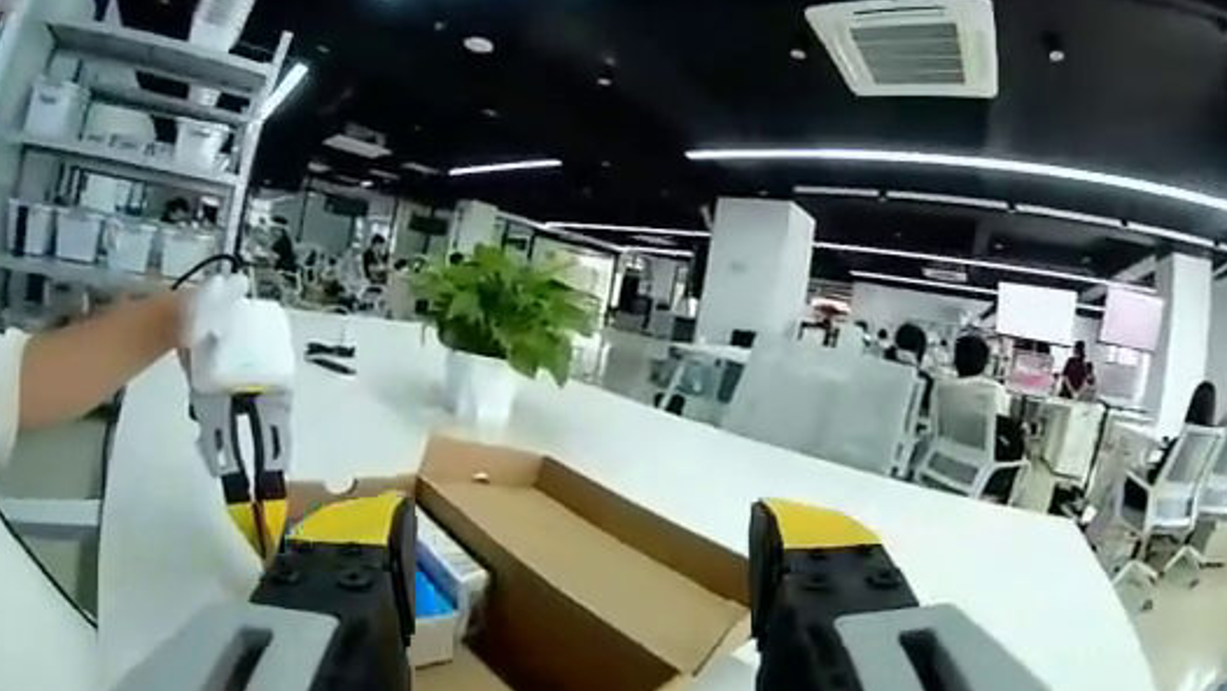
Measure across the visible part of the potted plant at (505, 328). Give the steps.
Real size ≈ 28.3 cm
Edges: (446, 347), (591, 303)
Size in the image = sqrt((591 - 446)^2 + (347 - 303)^2) = 152 px
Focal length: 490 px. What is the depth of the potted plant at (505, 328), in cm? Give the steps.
Distance = focal length * real size / size in the image = 490 * 28.3 / 152 = 91.2 cm
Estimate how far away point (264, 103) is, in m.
1.949
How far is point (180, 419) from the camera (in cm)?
51.2
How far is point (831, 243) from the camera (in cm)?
504.5
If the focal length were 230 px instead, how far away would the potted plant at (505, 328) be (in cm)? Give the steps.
Distance = focal length * real size / size in the image = 230 * 28.3 / 152 = 42.8 cm
